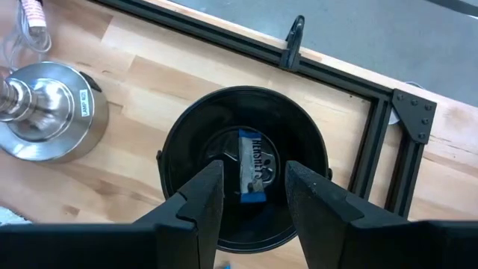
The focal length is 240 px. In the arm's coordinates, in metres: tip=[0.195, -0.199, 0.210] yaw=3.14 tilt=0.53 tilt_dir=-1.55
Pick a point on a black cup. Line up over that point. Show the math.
Black cup: at (246, 168)
Where the gripper would land: (249, 175)
Gap right in the picture ~ -0.003 m
Gap up in the picture ~ 0.009 m
Picture right, in the arm's axes = (cos(yaw), sin(yaw)) = (cos(3.14), sin(3.14)) = (-1.000, 0.002)
Picture up, in the arm's axes = (-sin(yaw), cos(yaw)) = (-0.002, -1.000)
Move = gap right * picture right + gap up * picture up = -0.003 * (-1.000, 0.002) + 0.009 * (-0.002, -1.000) = (0.003, -0.009) m
Target = tip + move = (0.195, -0.199) + (0.003, -0.009) = (0.198, -0.208) m
Length of the move = sqrt(0.003**2 + (-0.009)**2) = 0.009 m
Lined up to begin with (within 0.02 m)? 0.009 < 0.02, so yes
